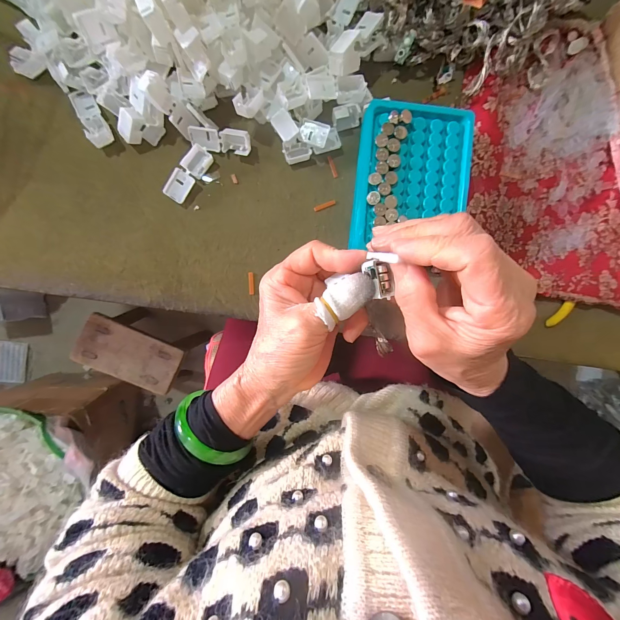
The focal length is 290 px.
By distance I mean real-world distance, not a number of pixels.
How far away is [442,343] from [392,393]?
6.70 inches

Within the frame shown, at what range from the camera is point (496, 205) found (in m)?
0.292

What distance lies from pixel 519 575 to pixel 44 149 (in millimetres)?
479

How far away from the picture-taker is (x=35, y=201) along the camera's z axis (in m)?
0.263

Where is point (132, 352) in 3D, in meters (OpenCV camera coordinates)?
(-0.444, 0.107, 0.729)

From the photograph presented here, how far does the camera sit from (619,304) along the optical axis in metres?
0.301

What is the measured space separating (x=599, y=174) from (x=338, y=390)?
0.352 m

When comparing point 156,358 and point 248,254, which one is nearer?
point 248,254

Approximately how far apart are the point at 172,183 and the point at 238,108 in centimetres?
9.0

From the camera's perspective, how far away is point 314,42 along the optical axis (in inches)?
10.06

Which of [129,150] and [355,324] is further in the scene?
[129,150]

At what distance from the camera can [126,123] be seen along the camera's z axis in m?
0.258

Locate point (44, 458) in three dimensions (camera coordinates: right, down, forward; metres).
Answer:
(-0.563, 0.315, 0.616)

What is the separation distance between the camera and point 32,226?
0.864 feet

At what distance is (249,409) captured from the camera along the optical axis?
0.228 metres

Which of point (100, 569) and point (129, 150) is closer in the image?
point (100, 569)

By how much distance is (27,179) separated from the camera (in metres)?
0.266

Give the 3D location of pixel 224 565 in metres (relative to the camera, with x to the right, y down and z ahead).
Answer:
(-0.048, 0.144, 0.164)

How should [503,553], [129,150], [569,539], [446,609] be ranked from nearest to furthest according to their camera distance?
[446,609]
[503,553]
[569,539]
[129,150]

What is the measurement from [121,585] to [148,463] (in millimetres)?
78

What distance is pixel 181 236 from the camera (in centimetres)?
28.0

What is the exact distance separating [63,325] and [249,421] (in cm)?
106.5

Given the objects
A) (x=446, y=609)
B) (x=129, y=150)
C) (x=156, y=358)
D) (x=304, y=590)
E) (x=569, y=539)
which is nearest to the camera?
(x=446, y=609)
